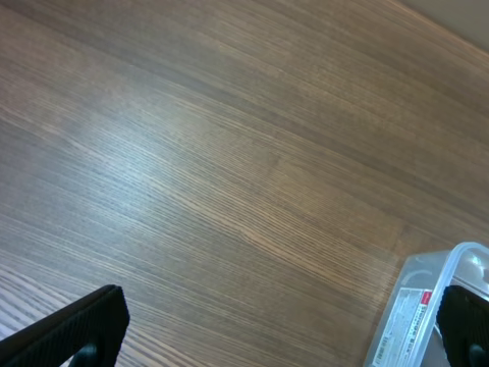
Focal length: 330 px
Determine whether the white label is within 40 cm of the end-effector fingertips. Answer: yep
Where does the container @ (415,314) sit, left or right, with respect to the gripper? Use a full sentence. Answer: The container is positioned to the gripper's right.
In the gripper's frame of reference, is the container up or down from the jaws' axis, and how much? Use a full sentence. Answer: In tool coordinates, the vertical delta from the gripper's pointing axis to the container is 15.8 cm down.
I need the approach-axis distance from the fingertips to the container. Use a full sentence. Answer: Moving straight along its axis, the tool tip reaches the level of the container after 14.0 cm.
